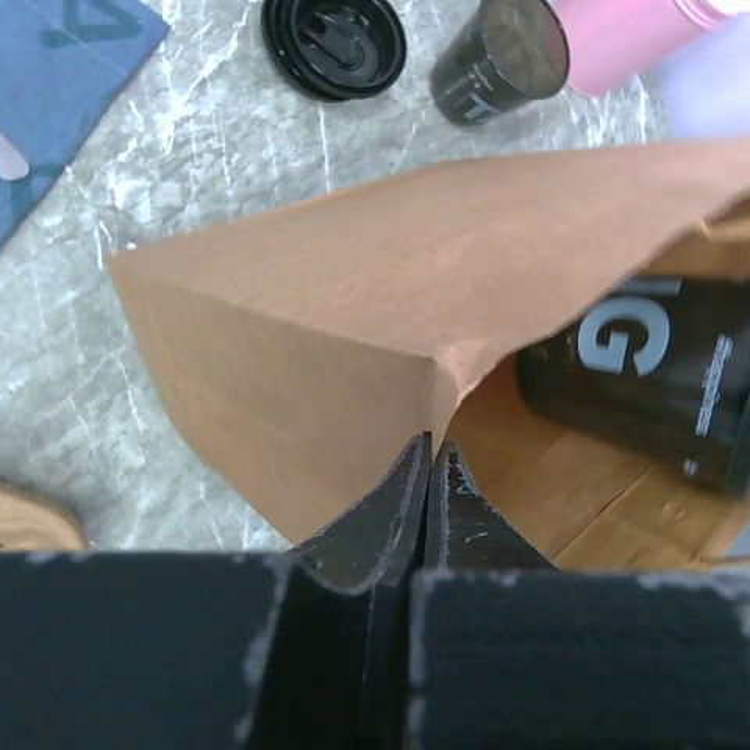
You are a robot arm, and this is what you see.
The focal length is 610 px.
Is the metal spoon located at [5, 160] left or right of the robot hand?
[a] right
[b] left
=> b
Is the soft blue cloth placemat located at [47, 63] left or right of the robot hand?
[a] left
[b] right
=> a
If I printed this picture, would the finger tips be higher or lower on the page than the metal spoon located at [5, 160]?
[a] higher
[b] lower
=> b
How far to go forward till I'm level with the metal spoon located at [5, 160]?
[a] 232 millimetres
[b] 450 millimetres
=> a
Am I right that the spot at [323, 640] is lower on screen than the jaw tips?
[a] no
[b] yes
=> b
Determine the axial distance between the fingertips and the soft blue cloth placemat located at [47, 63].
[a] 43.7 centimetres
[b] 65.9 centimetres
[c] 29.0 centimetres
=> c
